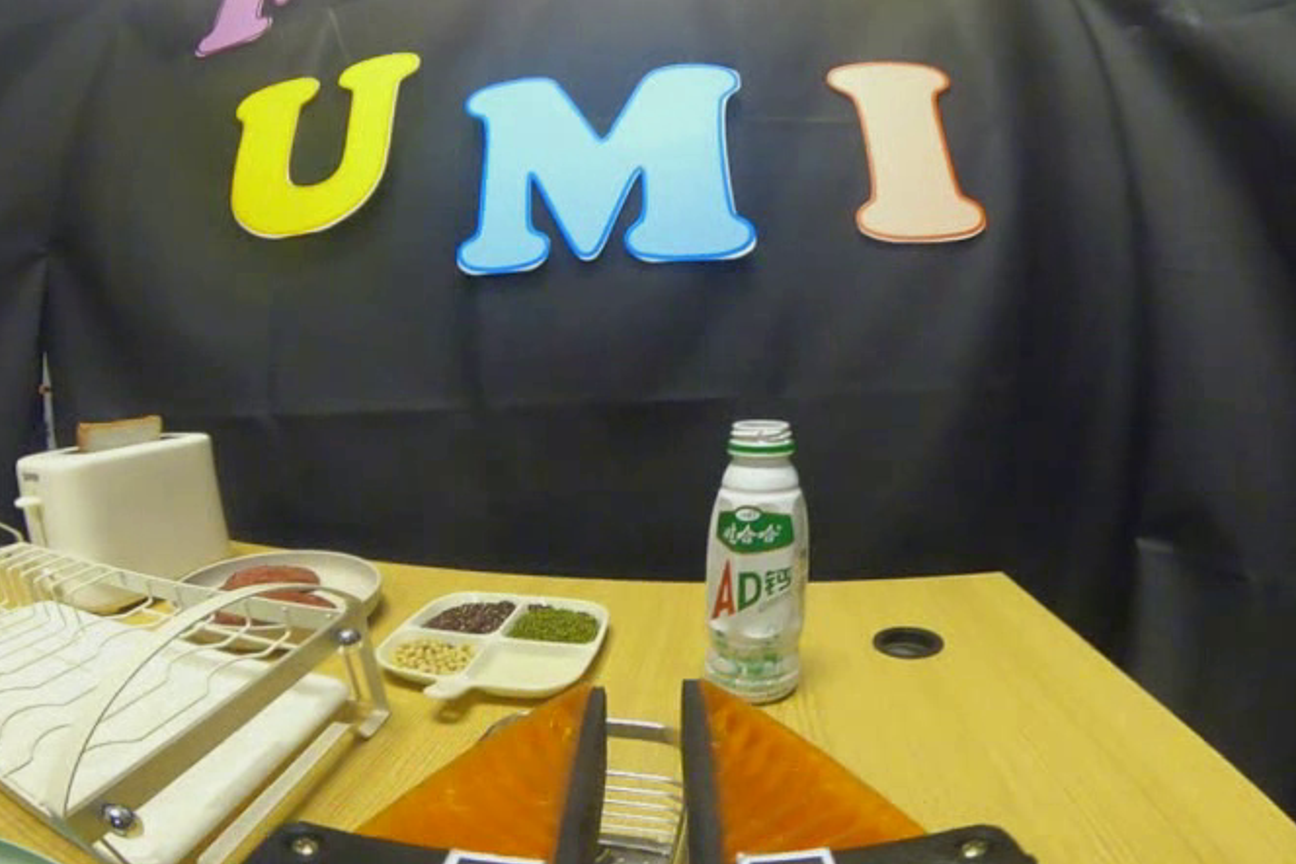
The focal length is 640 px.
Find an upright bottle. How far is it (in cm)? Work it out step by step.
Position in the image: (756, 560)
Edge pixels: (707, 561), (809, 561)
Size in pixels = 809 - 707 = 102 px
True size: about 5.9 cm
Distance from the camera = focal length * true size / size in pixels = 640 * 5.9 / 102 = 37.0 cm
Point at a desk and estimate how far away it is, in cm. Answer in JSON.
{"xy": [1033, 746], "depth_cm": 27.7}
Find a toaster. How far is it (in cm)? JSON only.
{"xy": [121, 496], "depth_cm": 41.8}
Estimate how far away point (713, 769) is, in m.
0.100
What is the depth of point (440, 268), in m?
0.709
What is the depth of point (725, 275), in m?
0.693
